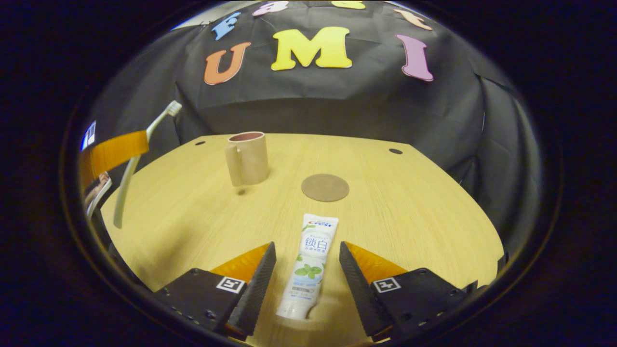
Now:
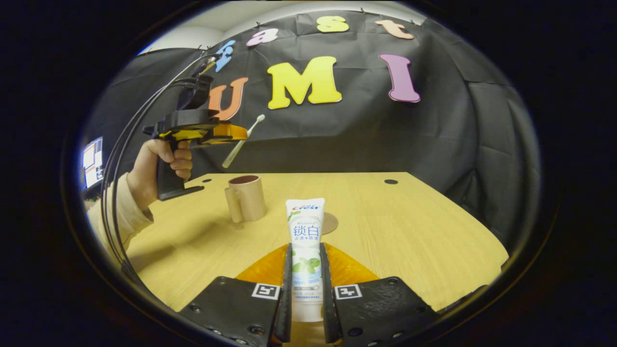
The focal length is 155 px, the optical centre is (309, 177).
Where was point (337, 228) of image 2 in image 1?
[349, 194]
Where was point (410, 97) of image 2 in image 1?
[424, 76]
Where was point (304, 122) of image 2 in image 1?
[309, 83]
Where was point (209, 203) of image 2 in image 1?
[205, 167]
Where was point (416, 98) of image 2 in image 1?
[430, 78]
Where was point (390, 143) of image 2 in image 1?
[397, 115]
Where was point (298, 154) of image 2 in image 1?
[300, 116]
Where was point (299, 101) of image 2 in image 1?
[305, 64]
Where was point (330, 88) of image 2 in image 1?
[341, 55]
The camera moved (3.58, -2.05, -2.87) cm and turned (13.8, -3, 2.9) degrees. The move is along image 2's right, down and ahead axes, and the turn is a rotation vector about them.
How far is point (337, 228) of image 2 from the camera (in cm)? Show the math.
In image 1: (349, 194)
Lens distortion: too large to triangulate
Estimated depth: about 29.6 cm
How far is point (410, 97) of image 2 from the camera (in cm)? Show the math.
In image 1: (424, 76)
Lens distortion: too large to triangulate
Estimated depth: about 45.8 cm
